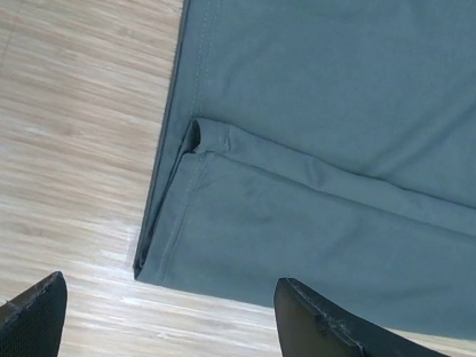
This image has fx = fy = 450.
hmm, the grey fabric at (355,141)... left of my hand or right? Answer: right
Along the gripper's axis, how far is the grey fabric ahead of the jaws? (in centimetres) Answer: around 16.9 centimeters
